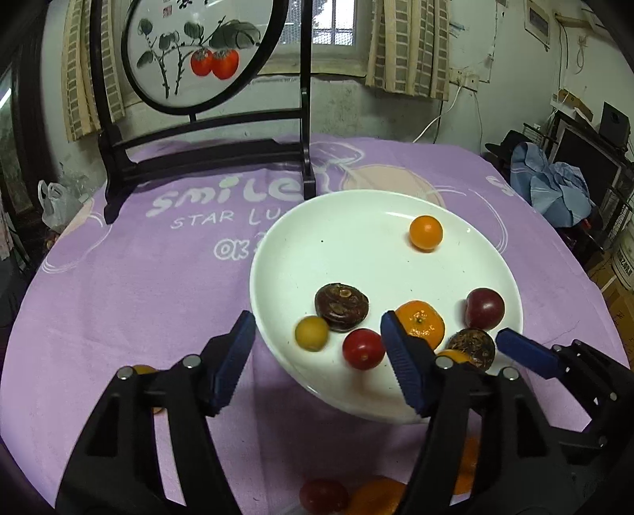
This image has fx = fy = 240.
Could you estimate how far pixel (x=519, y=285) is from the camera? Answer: 0.213 meters
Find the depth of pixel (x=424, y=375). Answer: 0.071 meters
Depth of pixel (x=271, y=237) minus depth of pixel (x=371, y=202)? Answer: -0.061 meters
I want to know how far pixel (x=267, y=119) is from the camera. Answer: 0.311 meters
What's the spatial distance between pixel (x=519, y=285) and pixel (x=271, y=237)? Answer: 0.287 meters
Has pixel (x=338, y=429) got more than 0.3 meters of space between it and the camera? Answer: no
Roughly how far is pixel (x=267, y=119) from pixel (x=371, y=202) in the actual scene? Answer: 0.191 meters
